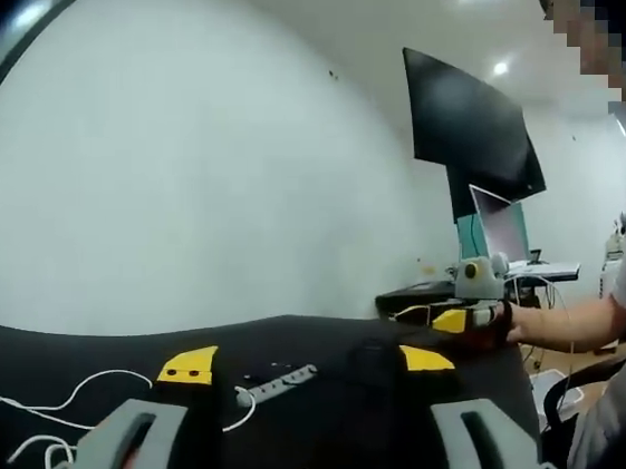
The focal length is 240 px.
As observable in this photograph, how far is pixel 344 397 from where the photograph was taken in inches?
8.26

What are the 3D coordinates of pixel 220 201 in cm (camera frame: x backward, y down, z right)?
(-68.2, -10.5, -28.3)

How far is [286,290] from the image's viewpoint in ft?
2.700

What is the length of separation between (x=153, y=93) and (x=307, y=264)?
0.847 metres

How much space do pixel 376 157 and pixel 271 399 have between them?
1.657m

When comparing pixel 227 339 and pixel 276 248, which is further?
pixel 276 248

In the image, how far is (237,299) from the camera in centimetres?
67.1

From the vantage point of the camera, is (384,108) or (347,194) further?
(384,108)

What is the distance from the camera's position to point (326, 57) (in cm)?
140.1

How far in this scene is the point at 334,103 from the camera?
132.0 centimetres

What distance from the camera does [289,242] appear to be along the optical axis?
2.865 ft

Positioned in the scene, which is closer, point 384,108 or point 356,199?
point 356,199

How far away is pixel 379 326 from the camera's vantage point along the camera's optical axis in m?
0.549

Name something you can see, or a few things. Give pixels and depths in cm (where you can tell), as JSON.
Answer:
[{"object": "black table", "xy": [78, 353]}, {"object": "power strip", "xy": [278, 383], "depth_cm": 23.3}]

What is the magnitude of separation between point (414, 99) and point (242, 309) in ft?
2.565

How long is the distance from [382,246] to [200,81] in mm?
1309

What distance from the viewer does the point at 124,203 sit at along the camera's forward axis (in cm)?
44.9

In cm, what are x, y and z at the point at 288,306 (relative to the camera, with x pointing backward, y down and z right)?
(-81.7, 26.0, -8.8)
